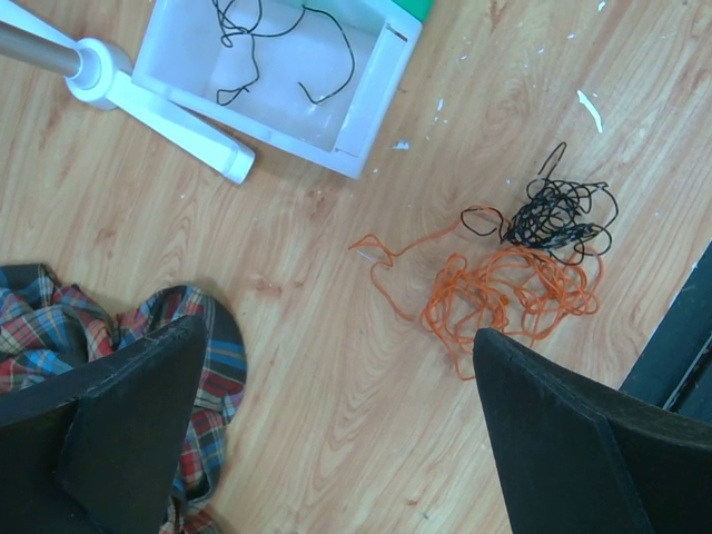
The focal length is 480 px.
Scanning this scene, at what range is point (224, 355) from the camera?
42.4cm

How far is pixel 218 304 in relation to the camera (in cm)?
41.9

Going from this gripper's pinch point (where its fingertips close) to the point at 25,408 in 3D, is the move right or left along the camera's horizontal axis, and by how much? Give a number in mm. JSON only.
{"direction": "left", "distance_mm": 47}

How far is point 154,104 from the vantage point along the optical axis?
41.6cm

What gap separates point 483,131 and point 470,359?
177 millimetres

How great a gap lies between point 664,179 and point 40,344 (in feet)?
1.742

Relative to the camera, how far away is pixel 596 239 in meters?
0.352

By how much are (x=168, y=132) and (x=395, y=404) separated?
304 millimetres

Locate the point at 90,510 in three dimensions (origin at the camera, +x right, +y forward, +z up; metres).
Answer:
(-0.047, 0.082, -0.043)

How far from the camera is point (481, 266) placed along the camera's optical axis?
37.5 centimetres

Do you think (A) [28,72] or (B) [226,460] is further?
(A) [28,72]

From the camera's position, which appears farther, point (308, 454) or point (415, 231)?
point (308, 454)

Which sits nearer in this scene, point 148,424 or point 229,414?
point 148,424

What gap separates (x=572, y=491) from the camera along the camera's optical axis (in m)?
0.085

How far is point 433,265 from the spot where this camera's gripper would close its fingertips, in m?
0.246

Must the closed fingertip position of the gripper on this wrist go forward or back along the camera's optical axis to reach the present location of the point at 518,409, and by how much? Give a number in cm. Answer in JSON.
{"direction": "back", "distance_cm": 3.9}

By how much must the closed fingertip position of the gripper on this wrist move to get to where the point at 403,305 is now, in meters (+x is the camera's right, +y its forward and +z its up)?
(0.044, 0.244, -0.011)

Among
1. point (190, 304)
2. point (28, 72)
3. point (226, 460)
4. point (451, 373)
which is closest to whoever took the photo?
point (451, 373)

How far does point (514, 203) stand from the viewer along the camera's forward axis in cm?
36.5

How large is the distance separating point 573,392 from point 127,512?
0.093 meters

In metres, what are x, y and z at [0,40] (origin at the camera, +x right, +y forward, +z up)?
(-0.262, 0.342, 0.167)

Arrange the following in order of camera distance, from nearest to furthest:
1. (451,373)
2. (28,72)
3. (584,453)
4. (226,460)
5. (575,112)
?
1. (584,453)
2. (575,112)
3. (451,373)
4. (226,460)
5. (28,72)

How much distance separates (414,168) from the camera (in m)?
0.383

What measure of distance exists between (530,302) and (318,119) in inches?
8.72

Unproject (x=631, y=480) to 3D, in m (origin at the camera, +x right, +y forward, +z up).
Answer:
(0.039, 0.069, -0.030)

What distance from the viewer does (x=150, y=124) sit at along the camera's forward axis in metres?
0.418

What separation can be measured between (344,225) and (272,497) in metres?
0.260
